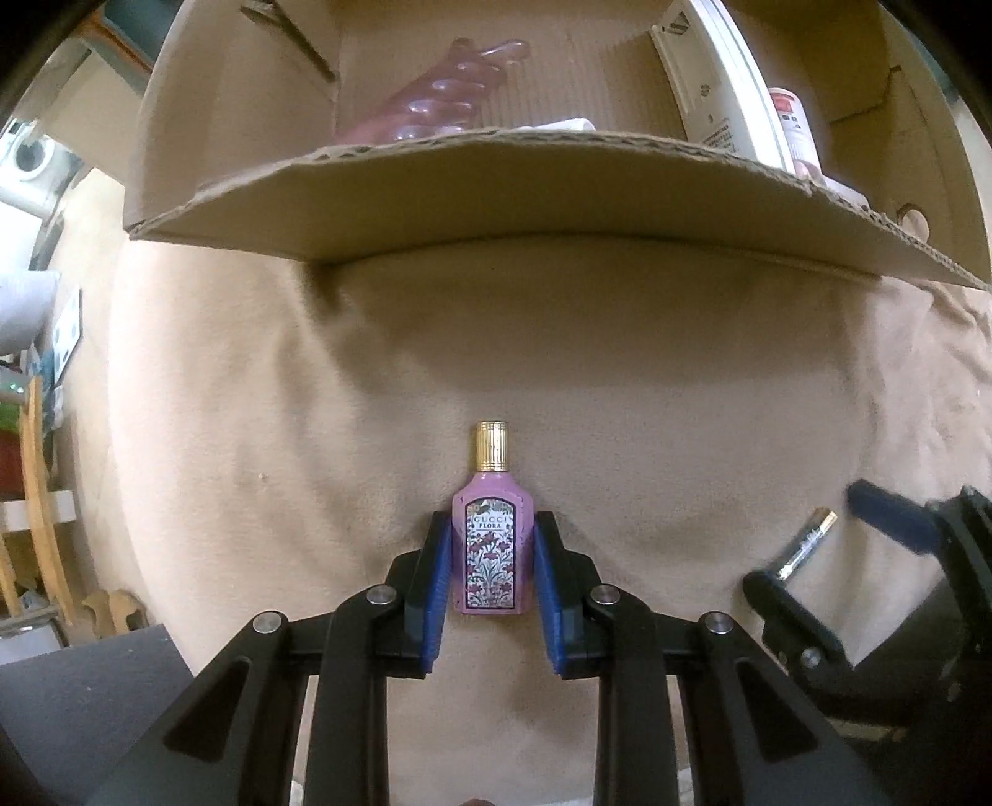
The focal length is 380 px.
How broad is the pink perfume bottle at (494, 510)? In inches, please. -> 0.9 in
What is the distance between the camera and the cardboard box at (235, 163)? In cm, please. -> About 11.8 cm.
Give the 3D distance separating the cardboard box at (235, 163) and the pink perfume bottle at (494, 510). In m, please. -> They're about 0.189 m apart.
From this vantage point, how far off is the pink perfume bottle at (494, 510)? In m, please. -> About 0.106 m.
